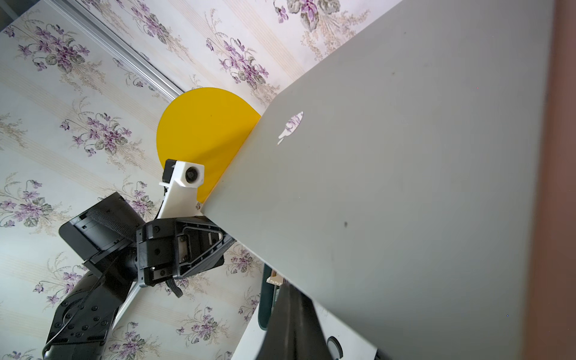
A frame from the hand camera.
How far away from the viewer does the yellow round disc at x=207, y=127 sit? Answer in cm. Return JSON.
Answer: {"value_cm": 37.3}
